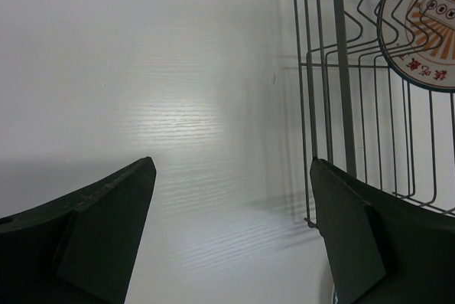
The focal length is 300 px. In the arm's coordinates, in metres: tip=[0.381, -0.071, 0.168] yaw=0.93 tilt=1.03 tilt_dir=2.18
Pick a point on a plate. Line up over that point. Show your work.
Plate: at (427, 46)
Going straight down, the gripper lands at: (160, 159)
Offset right in the picture ≈ 0.314 m
Offset up in the picture ≈ 0.138 m
Picture right, in the arm's axes = (cos(yaw), sin(yaw)) = (cos(0.93), sin(0.93)) = (0.598, 0.802)
Picture up, in the arm's axes = (-sin(yaw), cos(yaw)) = (-0.802, 0.598)
Move = offset right × picture right + offset up × picture up = 0.314 × (0.598, 0.802) + 0.138 × (-0.802, 0.598) = (0.077, 0.334) m
New position = tip + move = (0.381, -0.071) + (0.077, 0.334) = (0.458, 0.263) m
Distance to move = √(0.077² + 0.334²) = 0.343 m
Lined up before moving (within 0.02 m)? 0.343 ≥ 0.02, so no
